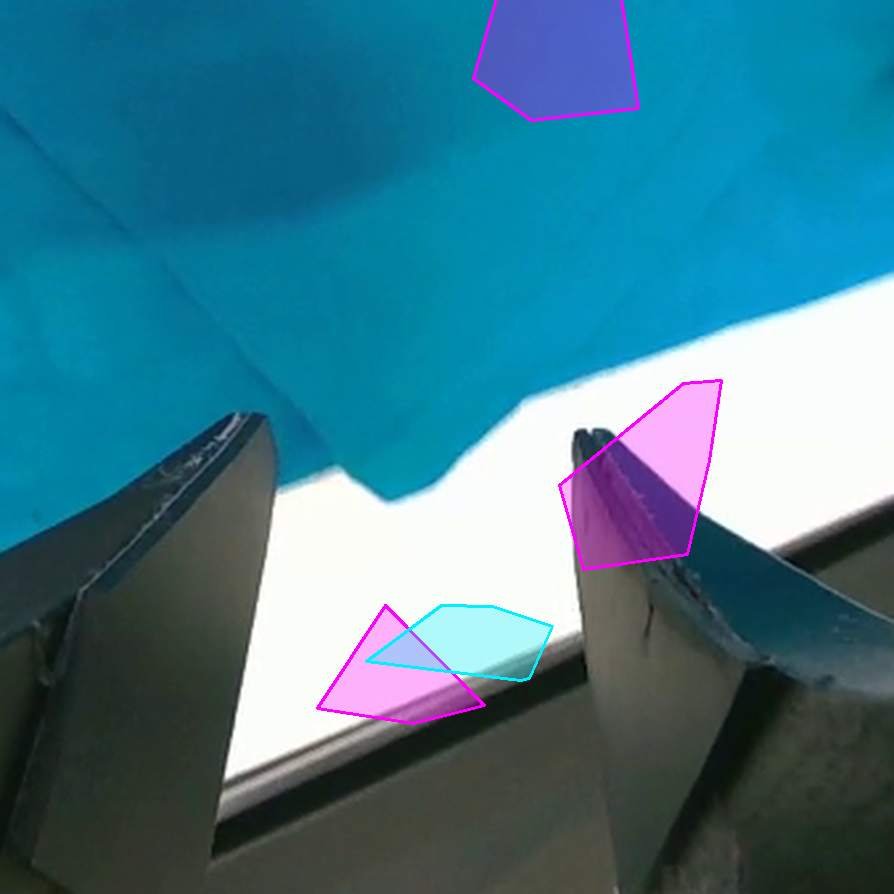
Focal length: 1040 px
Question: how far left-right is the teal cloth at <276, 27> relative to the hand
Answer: Approximately 2.9cm to the left.

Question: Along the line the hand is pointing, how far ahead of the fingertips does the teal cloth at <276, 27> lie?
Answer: Close to 8.2cm.

